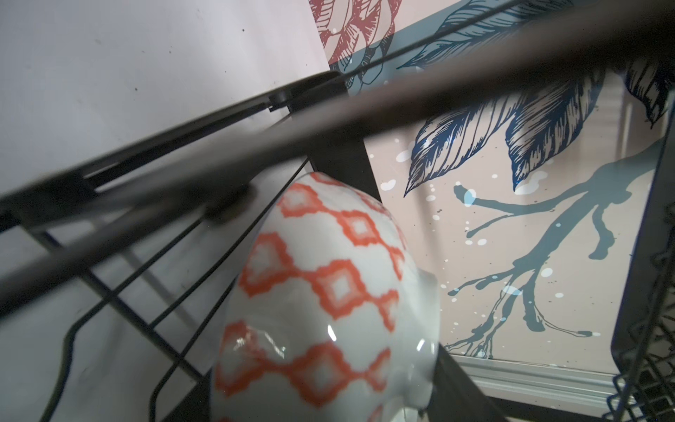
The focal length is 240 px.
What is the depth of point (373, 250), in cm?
7.5
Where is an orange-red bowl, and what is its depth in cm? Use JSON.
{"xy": [321, 292], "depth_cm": 6.3}
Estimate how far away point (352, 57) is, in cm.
34.1
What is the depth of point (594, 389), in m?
0.452
